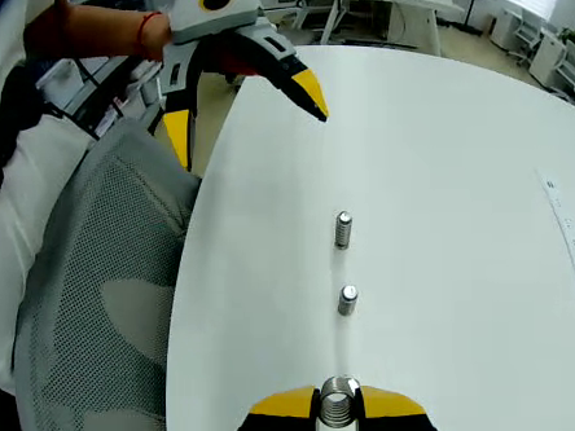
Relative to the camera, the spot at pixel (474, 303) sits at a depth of 9.7 inches.
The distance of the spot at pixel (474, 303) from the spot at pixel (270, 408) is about 11.0 inches.
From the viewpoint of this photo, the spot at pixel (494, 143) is 15.5 inches away.
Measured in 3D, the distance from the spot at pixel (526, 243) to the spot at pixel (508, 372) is 7.4 inches.
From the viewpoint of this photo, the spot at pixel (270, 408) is 3.0 inches away.
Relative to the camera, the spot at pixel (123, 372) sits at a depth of 9.5 inches.
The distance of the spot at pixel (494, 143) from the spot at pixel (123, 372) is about 26.8 inches.
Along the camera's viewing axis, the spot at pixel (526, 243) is 10.8 inches out.
